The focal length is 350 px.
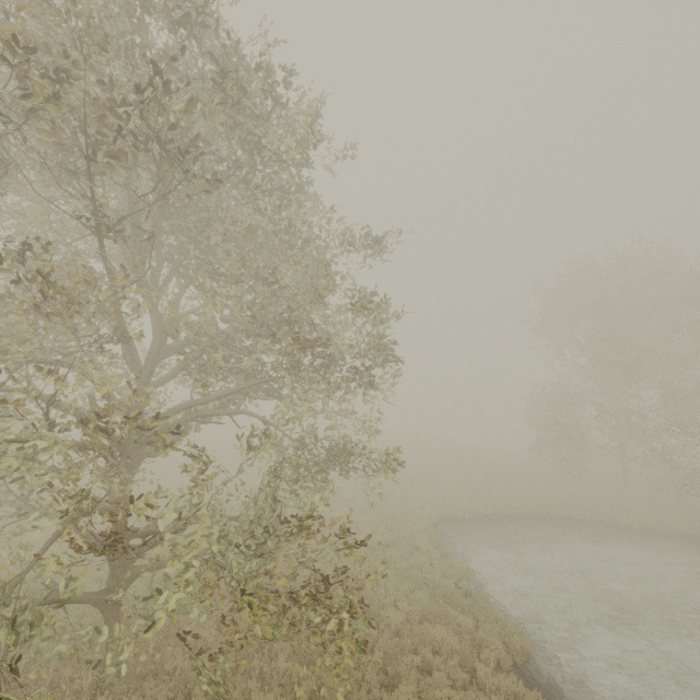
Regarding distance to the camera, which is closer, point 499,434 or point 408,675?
point 408,675

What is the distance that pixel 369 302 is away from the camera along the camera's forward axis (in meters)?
7.04

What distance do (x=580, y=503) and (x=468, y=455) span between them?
46.7ft

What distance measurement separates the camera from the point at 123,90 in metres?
5.48

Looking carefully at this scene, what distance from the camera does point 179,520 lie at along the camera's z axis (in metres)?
5.35

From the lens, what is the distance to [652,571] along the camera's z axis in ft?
47.0

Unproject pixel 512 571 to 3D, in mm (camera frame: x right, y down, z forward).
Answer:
(6348, 8657, 13680)

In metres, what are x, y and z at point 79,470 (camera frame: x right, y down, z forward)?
(-4.11, 1.83, 5.31)

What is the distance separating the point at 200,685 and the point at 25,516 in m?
5.00

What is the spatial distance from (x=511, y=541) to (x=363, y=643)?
13820mm

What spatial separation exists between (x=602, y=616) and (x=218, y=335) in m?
14.7

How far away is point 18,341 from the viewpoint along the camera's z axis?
19.7 ft

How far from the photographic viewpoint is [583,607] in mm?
11680

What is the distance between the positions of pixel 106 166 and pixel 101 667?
9.53m

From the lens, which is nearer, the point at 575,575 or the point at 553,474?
the point at 575,575

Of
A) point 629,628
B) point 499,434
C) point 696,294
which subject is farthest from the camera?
point 499,434

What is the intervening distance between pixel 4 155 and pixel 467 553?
18.2 metres

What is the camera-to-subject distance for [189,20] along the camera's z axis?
5.04 meters

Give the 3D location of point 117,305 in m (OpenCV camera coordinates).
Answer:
(-3.05, -0.58, 4.59)

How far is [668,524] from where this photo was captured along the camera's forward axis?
18688 mm

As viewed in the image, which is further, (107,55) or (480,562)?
(480,562)

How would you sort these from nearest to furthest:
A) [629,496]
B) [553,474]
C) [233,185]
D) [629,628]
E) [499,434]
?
[233,185] → [629,628] → [629,496] → [553,474] → [499,434]

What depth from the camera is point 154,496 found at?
4.68 meters
